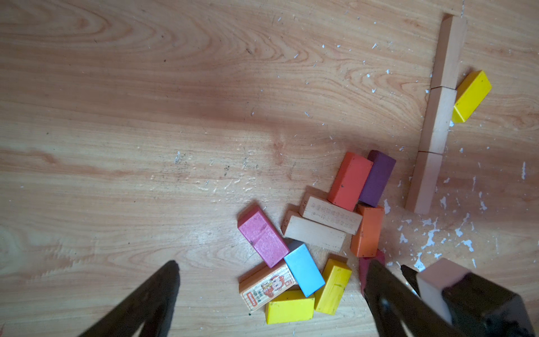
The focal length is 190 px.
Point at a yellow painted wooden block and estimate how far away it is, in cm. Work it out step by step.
Pixel: (472, 96)
Edges: (457, 88), (479, 105)
Apparent size = sqrt((479 - 457)**2 + (105 - 88)**2) = 28 px
True size ~ 3.5 cm
Distance from the camera = focal length * true size / apparent size = 190 * 3.5 / 28 = 23.8 cm
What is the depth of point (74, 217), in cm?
17.8
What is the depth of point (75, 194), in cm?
17.6
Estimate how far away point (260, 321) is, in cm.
23.6
